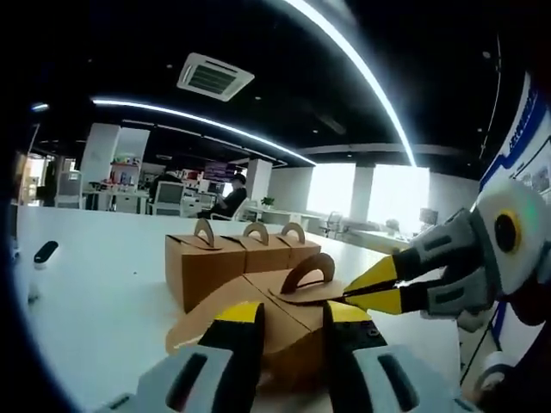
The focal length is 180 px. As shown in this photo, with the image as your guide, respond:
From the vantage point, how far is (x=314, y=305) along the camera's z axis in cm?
12.6

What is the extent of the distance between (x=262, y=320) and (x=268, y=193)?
19.728 feet

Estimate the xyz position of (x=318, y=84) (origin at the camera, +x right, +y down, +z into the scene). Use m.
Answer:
(0.412, -1.936, 2.005)

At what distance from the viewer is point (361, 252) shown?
0.809 meters

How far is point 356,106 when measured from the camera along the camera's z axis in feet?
7.652

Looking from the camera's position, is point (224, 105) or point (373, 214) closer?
point (224, 105)

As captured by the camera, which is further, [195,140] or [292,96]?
[195,140]

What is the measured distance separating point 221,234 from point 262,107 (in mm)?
3013

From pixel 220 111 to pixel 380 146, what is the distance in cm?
340.2

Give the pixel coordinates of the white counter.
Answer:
[103,292]

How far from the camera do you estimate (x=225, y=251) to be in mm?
225

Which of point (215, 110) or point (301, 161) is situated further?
point (301, 161)

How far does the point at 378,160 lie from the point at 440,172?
1.683 m

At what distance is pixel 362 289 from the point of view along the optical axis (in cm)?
13.2

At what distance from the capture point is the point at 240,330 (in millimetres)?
76

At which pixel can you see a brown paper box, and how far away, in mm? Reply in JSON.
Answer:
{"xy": [288, 323], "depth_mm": 107}

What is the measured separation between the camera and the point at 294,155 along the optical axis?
4879 mm

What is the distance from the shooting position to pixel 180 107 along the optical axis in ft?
8.441

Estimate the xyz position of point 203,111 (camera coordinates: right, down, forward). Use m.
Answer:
(-1.752, -2.250, 2.891)
